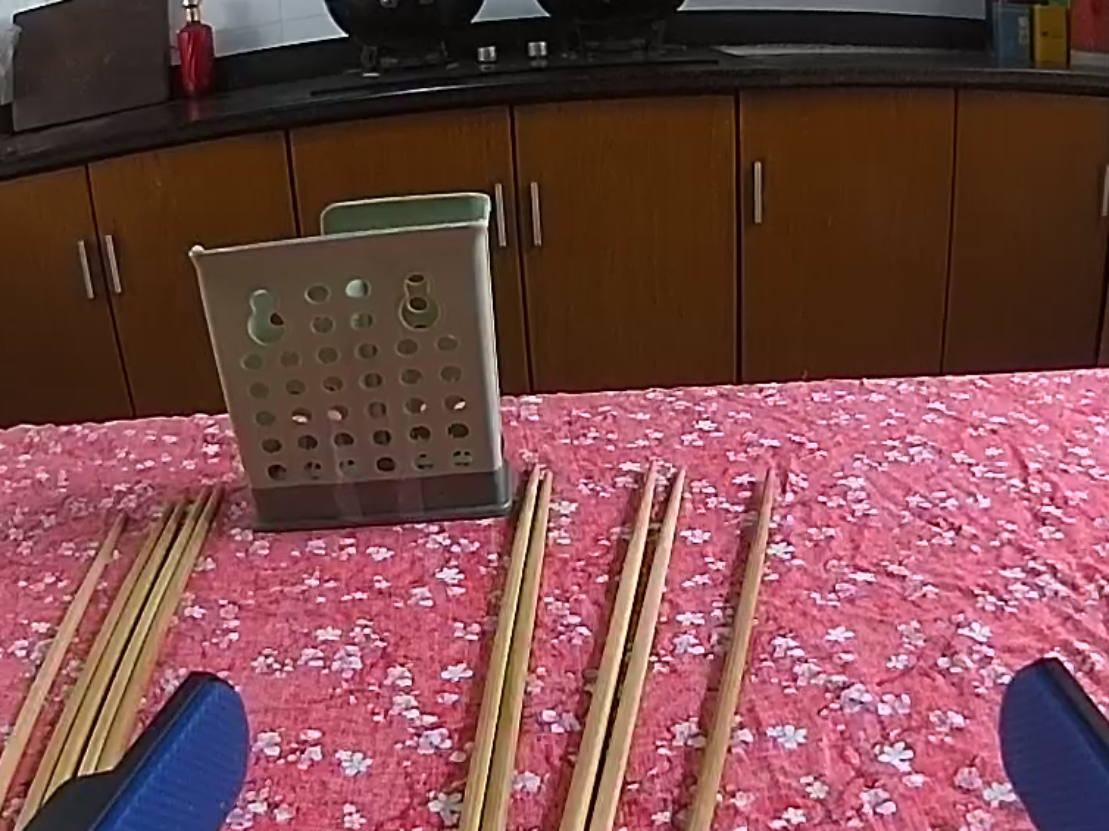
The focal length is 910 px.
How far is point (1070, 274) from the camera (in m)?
1.677
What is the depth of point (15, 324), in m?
1.427
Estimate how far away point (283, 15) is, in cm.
179.7
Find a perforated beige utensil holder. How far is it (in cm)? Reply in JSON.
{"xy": [353, 339], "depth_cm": 38.6}
